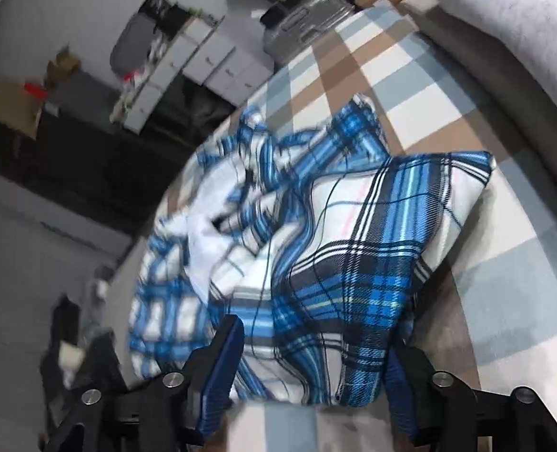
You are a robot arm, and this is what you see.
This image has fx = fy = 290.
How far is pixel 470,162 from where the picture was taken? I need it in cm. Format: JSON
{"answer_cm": 13.2}
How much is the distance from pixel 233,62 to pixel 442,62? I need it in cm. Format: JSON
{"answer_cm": 155.4}
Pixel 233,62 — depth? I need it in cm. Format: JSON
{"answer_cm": 151.3}
